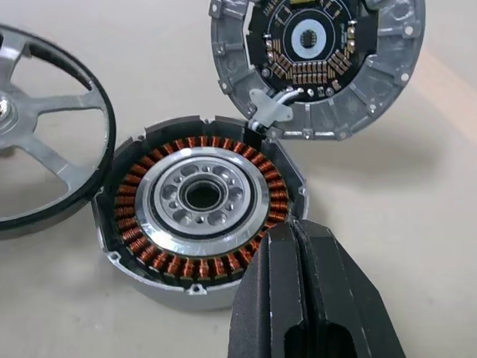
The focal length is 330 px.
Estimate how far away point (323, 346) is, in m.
0.06
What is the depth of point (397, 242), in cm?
15.9
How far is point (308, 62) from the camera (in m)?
0.14
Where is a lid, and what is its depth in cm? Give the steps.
Position in the image: (311, 68)
Edges: (217, 68), (413, 68)
Size in pixels = 413 - 217 = 196 px
Real size ≈ 8.6 cm
Distance from the camera = focal length · real size / size in pixels = 330 · 8.6 / 196 = 14.5 cm
